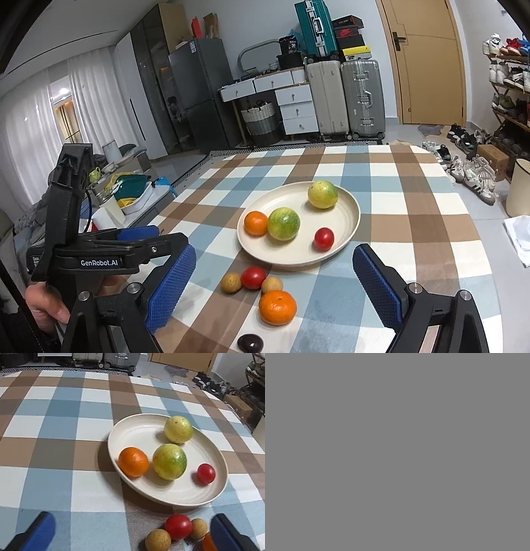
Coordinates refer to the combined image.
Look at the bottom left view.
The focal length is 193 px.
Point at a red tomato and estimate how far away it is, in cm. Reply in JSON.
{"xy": [206, 474], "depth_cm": 27.2}
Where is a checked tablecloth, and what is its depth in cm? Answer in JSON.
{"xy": [44, 451], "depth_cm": 26.8}
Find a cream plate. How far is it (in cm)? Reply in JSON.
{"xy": [131, 434], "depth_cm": 32.8}
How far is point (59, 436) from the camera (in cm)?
29.9
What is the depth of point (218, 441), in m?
0.398
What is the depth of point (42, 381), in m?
0.424
